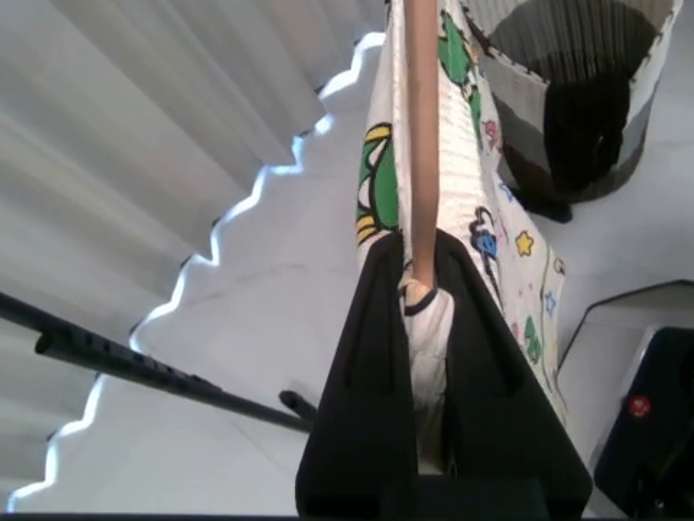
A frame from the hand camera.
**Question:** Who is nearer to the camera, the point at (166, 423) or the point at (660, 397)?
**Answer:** The point at (660, 397)

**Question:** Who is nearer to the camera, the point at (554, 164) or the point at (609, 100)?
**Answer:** The point at (609, 100)

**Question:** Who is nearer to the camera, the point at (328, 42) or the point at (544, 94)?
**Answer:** The point at (544, 94)

